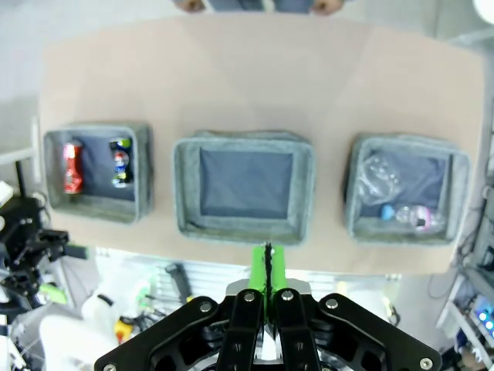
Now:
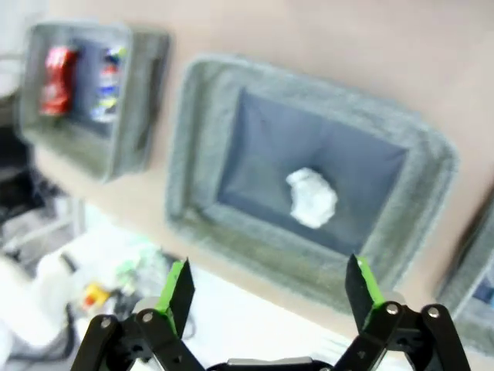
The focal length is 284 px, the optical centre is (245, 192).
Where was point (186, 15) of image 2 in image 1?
[155, 113]
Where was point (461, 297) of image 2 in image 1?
[349, 216]
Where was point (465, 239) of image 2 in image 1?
[345, 187]
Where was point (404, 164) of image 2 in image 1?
[293, 161]
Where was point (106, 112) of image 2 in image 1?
[120, 182]
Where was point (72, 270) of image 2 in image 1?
[110, 304]
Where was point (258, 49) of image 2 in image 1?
[202, 126]
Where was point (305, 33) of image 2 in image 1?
[224, 111]
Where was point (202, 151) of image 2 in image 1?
[187, 188]
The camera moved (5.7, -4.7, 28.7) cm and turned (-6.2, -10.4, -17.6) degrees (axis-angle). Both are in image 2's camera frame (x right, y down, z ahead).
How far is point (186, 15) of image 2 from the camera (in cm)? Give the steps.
In image 1: (155, 113)
Lens distortion: too large to triangulate
Depth ≈ 32.7 cm
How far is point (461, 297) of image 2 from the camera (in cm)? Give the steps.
In image 1: (349, 216)
Lens distortion: too large to triangulate
Depth ≈ 23.4 cm
